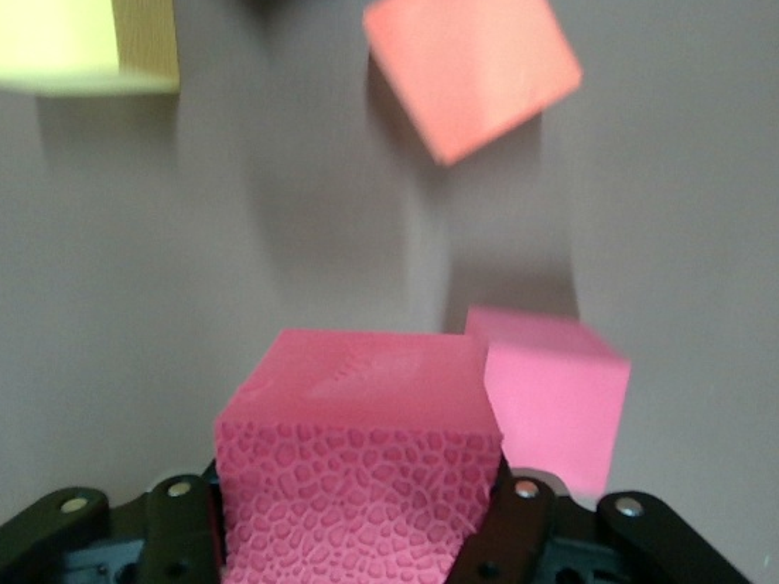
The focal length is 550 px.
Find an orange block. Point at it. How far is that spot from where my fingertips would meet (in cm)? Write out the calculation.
Where the fingertips would meet: pixel (367, 457), depth ≈ 16.4 cm
Orange block: pixel (474, 54), depth ≈ 19.9 cm
Forward = object depth - fingertip depth = 19.9 - 16.4 = 3.5 cm
Right of the fingertips ≈ 3.7 cm
Down from the fingertips ≈ -13.4 cm
Distance = √(forward² + right² + down²) = √(3.5² + 3.7² + (-13.4)²) = 14.3 cm
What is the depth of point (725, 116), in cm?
26.4
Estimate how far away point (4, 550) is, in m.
0.094
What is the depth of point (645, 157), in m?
0.266
